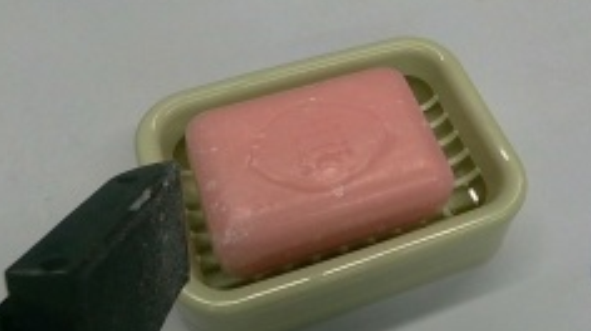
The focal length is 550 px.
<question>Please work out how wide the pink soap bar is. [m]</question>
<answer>About 0.074 meters, judging by the image.</answer>
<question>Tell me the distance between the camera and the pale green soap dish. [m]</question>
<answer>The camera is 0.158 meters from the pale green soap dish.</answer>
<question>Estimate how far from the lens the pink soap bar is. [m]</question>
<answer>Roughly 0.166 meters.</answer>
